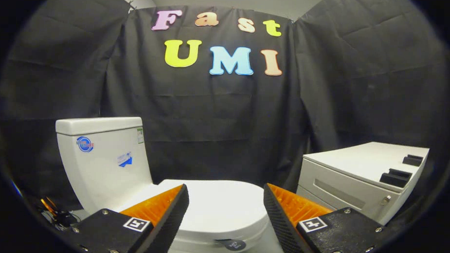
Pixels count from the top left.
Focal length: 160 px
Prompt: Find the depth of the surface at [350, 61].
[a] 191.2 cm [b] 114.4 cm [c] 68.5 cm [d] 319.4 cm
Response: [c] 68.5 cm

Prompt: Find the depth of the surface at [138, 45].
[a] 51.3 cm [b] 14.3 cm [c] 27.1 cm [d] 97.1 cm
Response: [d] 97.1 cm

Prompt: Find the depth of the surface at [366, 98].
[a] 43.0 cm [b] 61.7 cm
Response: [b] 61.7 cm

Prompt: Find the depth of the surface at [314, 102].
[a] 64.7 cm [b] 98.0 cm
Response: [b] 98.0 cm

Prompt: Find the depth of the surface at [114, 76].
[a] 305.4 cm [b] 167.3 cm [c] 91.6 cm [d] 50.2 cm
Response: [c] 91.6 cm

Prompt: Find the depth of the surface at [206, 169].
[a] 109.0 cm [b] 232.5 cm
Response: [a] 109.0 cm

